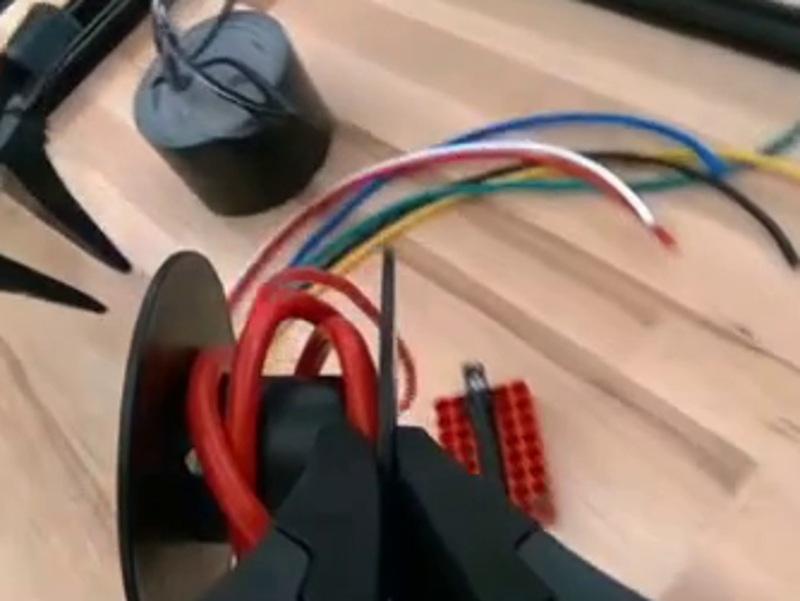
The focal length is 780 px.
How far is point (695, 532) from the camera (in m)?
0.32
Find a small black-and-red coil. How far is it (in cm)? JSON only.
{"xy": [243, 417], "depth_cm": 11.5}
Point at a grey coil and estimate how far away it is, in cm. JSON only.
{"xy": [231, 104], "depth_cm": 43.5}
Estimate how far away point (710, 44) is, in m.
0.42
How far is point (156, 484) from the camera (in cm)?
11.4
